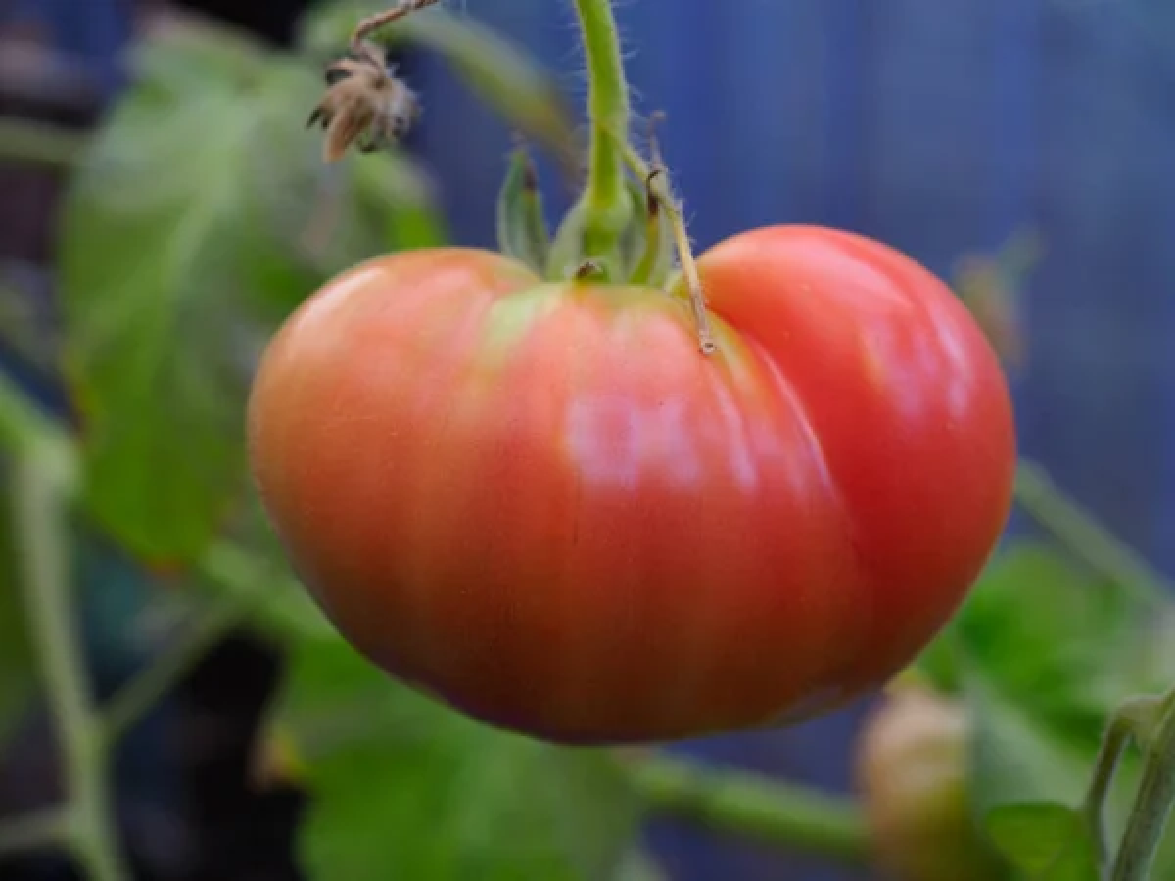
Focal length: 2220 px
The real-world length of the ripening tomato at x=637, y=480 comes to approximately 9.5 cm.
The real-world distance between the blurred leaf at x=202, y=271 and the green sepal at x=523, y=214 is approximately 15.5 cm.
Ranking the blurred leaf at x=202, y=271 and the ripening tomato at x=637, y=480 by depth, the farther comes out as the blurred leaf.
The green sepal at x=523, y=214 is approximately 0.6 cm in width.
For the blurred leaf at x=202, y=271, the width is 7.5 cm.
